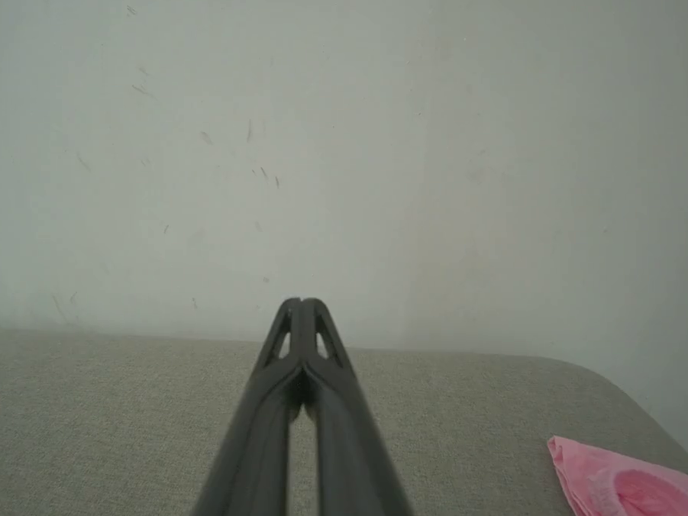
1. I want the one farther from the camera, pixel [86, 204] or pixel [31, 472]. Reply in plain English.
The more distant is pixel [86, 204].
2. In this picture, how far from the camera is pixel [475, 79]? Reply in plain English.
Looks like 467 mm.
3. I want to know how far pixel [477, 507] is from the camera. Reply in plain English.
It's about 269 mm away.
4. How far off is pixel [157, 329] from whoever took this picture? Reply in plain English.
Somewhere near 624 mm.
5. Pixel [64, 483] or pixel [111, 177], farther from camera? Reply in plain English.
Pixel [111, 177] sits farther back.
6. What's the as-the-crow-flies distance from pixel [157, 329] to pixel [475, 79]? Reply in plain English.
I'd say 608 mm.
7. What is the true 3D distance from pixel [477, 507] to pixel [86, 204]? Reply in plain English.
Best guess: 623 mm.
